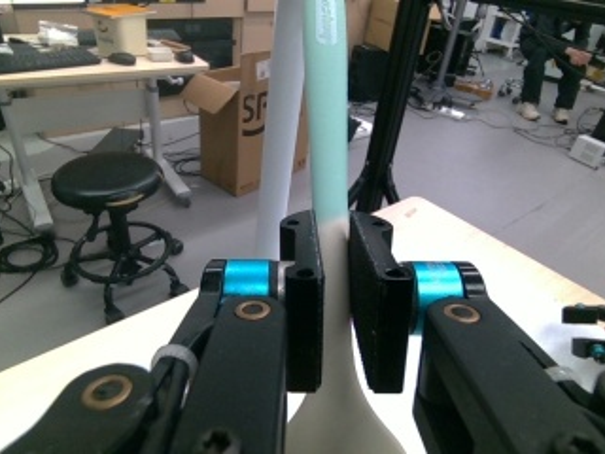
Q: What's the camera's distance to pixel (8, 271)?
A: Around 144.1 cm.
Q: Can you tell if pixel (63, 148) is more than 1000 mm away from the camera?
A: Yes.
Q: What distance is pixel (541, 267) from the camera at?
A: It's 75.0 cm away.
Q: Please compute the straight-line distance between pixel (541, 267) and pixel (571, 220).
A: approx 200.2 cm
